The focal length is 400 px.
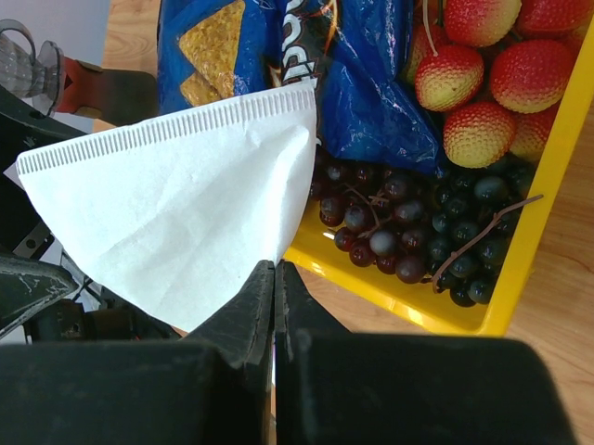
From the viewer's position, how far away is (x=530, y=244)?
21.5cm

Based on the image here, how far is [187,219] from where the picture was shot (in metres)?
0.144

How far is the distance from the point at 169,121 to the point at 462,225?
185 mm

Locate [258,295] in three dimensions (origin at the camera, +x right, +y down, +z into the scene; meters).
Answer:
(-0.010, 0.019, 0.103)

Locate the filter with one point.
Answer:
[174,213]

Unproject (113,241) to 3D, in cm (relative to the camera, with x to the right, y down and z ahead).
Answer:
(-7.0, 0.7, 14.8)

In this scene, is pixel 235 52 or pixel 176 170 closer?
pixel 176 170

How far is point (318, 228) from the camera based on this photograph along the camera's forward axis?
1.123ft

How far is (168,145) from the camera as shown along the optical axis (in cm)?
13.5

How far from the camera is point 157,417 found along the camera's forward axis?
29 mm

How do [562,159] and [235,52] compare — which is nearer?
[562,159]

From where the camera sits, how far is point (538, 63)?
20.3 cm

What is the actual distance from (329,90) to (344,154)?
0.045 m

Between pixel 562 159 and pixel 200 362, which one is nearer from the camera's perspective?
pixel 200 362

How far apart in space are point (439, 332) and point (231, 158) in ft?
0.587

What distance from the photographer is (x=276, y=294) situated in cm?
10.6

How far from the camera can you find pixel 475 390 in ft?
0.104

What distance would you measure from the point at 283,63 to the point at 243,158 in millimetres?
164
